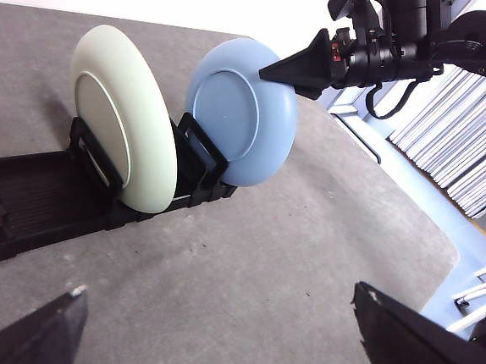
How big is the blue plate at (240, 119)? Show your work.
Actual size ≈ 18.2 cm
Edge pixels: (213, 49), (277, 170)
Size in the image = √((277 - 213)² + (170 - 49)²) = 137 px
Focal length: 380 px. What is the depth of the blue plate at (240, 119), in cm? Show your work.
Distance = focal length · actual size / size in the image = 380 · 18.2 / 137 = 50.5 cm
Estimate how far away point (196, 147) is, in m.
0.567
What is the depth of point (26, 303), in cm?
35.8
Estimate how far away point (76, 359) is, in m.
0.346
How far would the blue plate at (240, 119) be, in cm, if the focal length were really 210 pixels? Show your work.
Distance = focal length · actual size / size in the image = 210 · 18.2 / 137 = 27.9 cm
